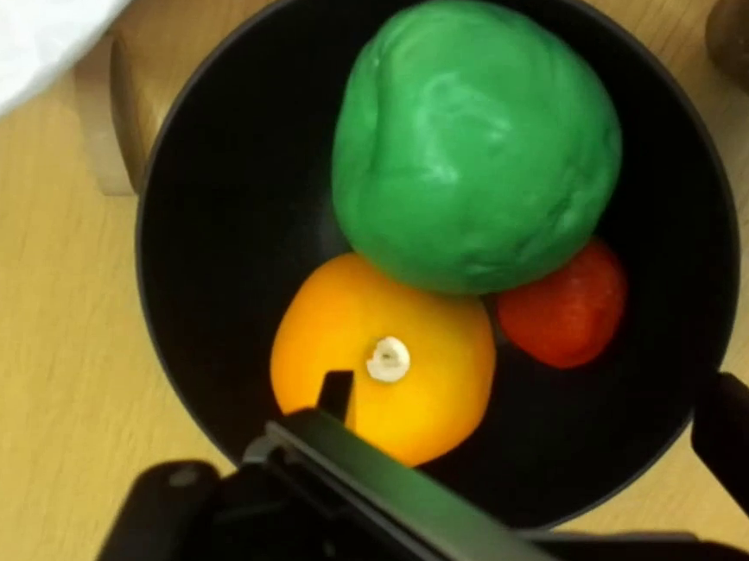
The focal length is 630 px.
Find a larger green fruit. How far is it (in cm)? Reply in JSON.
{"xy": [473, 146], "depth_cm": 14.1}
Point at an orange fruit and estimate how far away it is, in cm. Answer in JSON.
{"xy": [423, 395], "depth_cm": 19.8}
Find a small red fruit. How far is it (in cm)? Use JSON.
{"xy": [564, 311], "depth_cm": 20.6}
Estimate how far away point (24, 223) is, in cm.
26.8
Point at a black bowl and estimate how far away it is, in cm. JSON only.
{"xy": [240, 164], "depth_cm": 20.6}
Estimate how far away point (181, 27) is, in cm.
23.2
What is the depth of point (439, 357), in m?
0.20
